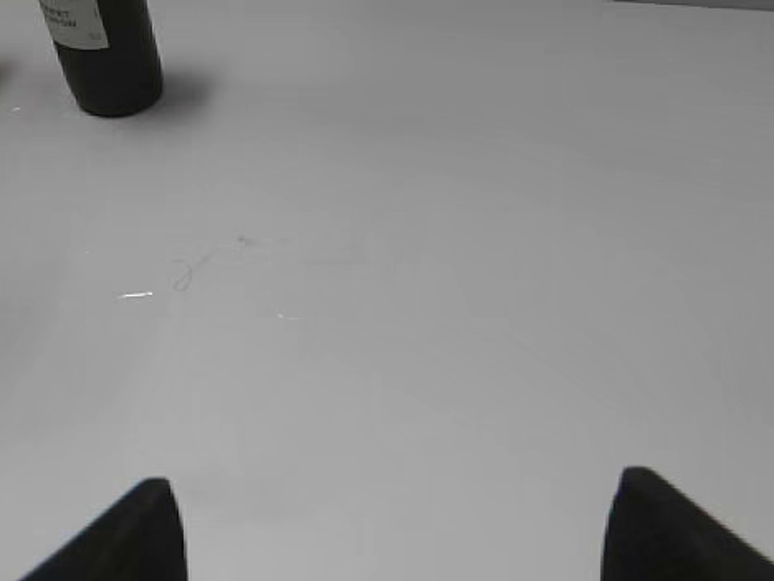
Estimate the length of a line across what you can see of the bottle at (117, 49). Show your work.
Actual span ≈ 5.6 cm
Edges: (62, 62), (154, 42)
Span in pixels = √((154 - 62)² + (62 - 42)²) = 94 px
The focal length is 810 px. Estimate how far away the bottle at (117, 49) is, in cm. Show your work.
Distance from the camera = focal length × actual span / span in pixels = 810 × 5.6 / 94 = 48.3 cm
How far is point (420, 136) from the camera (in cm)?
51.3
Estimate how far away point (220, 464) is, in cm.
36.3
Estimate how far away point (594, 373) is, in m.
0.397
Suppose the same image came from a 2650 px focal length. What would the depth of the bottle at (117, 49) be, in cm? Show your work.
Distance from the camera = focal length × actual span / span in pixels = 2650 × 5.6 / 94 = 157.9 cm
